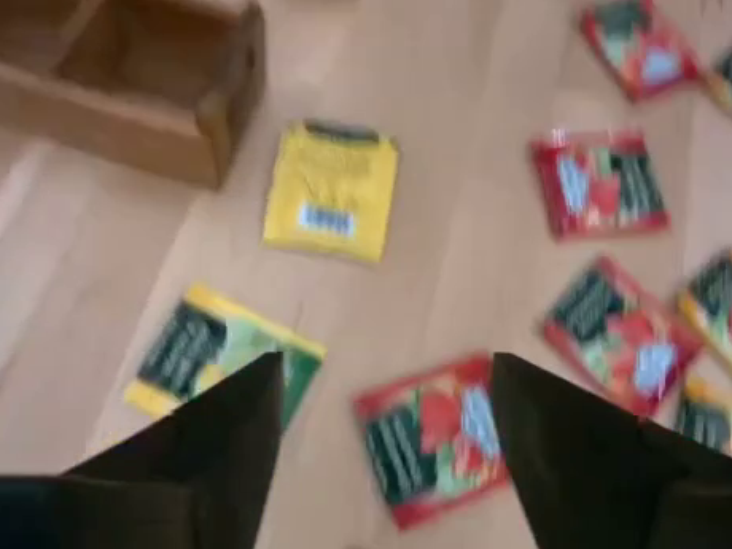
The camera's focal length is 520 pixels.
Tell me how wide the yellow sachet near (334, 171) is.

About 2.6 inches.

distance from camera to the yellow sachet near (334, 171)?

About 11.3 inches.

